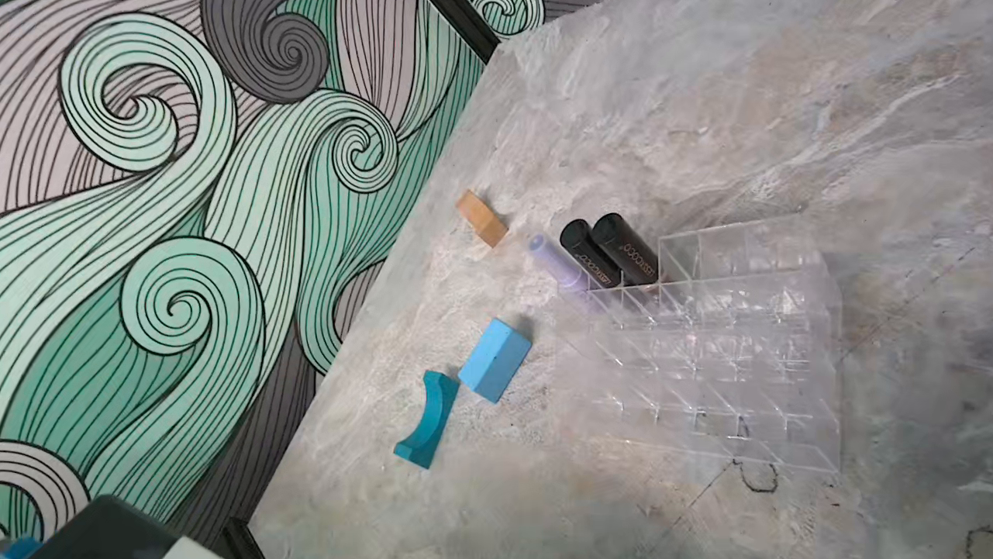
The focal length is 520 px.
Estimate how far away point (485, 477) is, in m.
0.39
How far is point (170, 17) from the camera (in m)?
0.57
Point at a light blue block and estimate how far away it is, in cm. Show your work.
Position in the image: (499, 353)
Opposite edges: (475, 391), (513, 330)
Size in pixels = √((513 − 475)² + (391 − 330)²) = 72 px
True size ≈ 5.3 cm
Distance from the camera = focal length × true size ÷ size in pixels = 520 × 5.3 ÷ 72 = 38.3 cm
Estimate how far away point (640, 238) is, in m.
0.36
